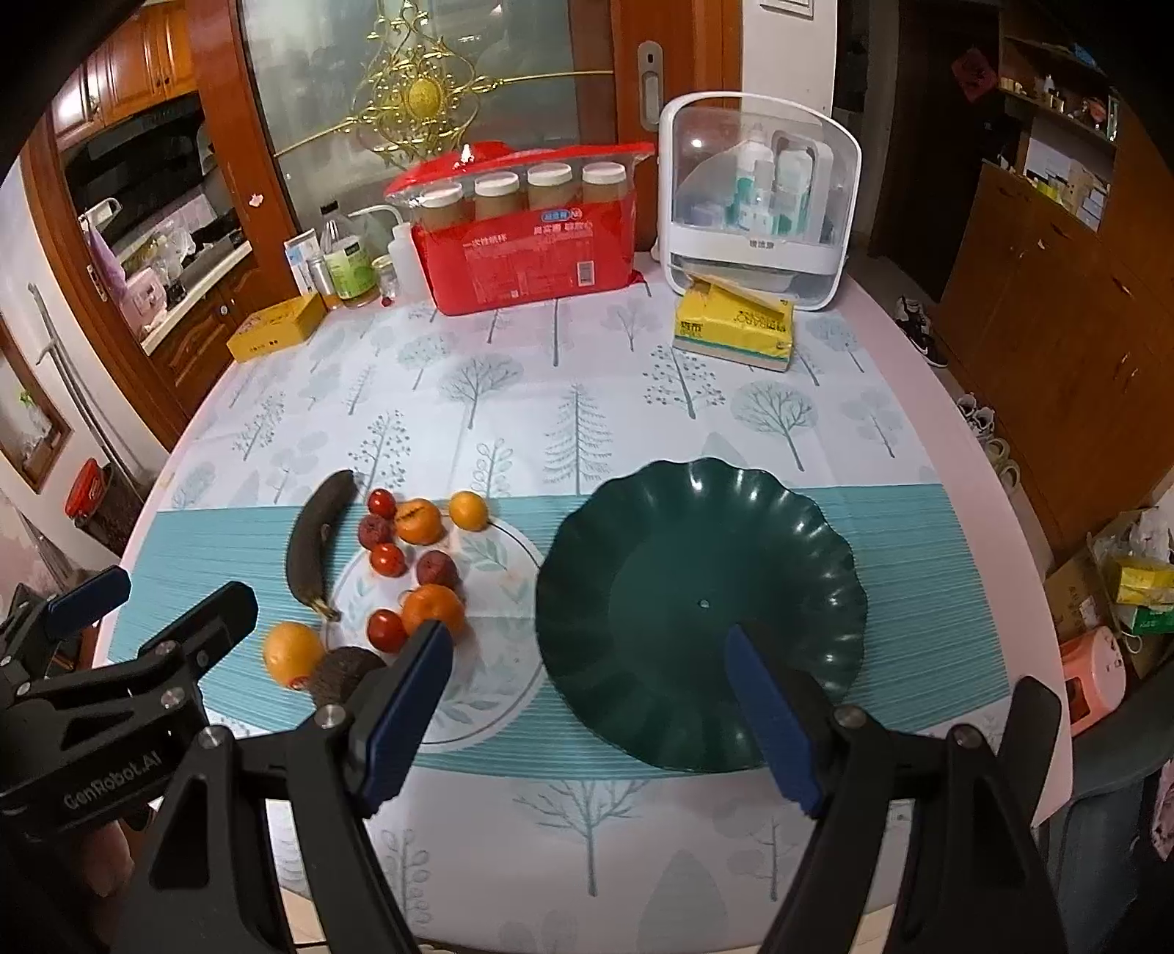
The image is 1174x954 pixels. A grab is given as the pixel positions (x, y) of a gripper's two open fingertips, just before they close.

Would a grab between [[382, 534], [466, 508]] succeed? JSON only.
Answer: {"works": false, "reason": "blocked"}

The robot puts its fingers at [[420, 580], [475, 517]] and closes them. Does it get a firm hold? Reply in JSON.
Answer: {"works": false, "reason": "misses"}

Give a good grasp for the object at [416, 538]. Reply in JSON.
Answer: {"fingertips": [[404, 560], [437, 499]]}

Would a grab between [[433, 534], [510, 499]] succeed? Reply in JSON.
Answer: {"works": false, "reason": "blocked"}

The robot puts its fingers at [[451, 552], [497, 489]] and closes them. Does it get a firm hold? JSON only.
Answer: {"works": true}

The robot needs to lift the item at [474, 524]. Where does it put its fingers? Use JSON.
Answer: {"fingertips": [[462, 550], [474, 489]]}

